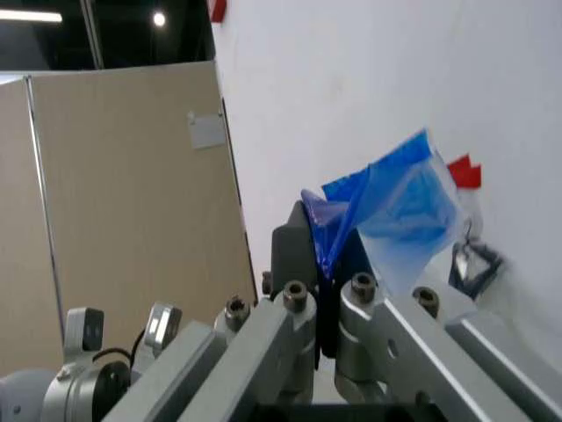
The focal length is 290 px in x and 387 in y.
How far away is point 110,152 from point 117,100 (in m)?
0.280

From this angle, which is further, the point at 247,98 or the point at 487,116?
the point at 247,98

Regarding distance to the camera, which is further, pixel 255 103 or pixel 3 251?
pixel 3 251

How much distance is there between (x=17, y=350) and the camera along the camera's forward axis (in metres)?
1.649

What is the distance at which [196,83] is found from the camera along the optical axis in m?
2.169

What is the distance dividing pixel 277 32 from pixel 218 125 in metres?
1.596

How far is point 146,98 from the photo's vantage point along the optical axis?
2.003 m

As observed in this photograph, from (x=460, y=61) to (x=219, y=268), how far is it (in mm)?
1919

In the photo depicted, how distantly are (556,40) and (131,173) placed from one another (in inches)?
82.05

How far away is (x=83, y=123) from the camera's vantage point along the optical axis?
1.827 metres

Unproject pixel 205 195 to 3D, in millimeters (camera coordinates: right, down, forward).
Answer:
(-549, -97, 2102)

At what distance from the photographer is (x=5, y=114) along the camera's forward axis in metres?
1.698

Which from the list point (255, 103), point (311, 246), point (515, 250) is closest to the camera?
point (311, 246)

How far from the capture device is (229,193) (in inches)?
85.61

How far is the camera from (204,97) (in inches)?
85.95

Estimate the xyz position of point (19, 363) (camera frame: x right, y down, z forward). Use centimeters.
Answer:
(-154.2, 67.1, 164.9)

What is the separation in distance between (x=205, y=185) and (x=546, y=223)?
200.6cm

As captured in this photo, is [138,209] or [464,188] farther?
[138,209]

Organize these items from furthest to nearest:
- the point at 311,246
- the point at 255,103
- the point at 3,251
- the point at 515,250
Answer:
1. the point at 3,251
2. the point at 255,103
3. the point at 515,250
4. the point at 311,246

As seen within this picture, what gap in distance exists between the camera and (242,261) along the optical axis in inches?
85.13

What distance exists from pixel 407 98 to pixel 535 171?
17.5 cm

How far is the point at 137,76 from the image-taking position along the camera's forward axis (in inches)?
78.19

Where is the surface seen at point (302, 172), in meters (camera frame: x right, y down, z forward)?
(0.057, -0.073, 0.681)
